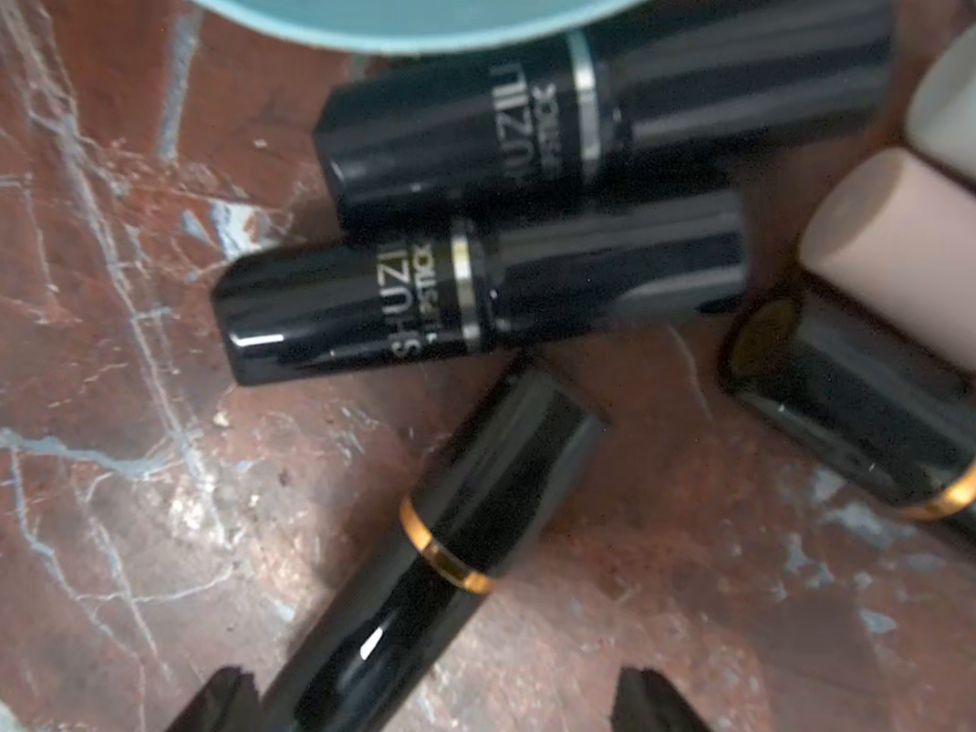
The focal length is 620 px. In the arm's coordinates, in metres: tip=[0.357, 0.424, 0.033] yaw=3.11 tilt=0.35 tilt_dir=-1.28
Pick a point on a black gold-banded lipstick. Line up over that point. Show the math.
Black gold-banded lipstick: pixel (429, 569)
Going straight down, the gripper lands at: (439, 675)
Offset right in the image: about -0.002 m
Offset up in the image: about 0.018 m
Image right, in the arm's axes = (cos(yaw), sin(yaw)) = (cos(3.11), sin(3.11)) = (-1.000, 0.032)
Image up, in the arm's axes = (-sin(yaw), cos(yaw)) = (-0.032, -1.000)
Move = offset right * image right + offset up * image up = -0.002 * (-1.000, 0.032) + 0.018 * (-0.032, -1.000) = (0.001, -0.018) m
New position = tip + move = (0.357, 0.424) + (0.001, -0.018) = (0.358, 0.406) m
Length of the move = sqrt(0.001^2 + (-0.018)^2) = 0.018 m
Already lined up (within 0.02 m)? 0.018 < 0.02, so yes
